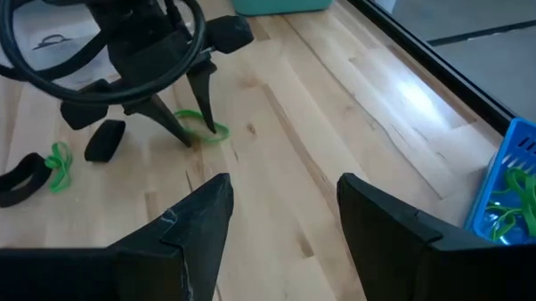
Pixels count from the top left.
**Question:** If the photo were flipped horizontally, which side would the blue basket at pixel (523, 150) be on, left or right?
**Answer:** Left

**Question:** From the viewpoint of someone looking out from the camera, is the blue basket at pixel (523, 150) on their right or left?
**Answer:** Right

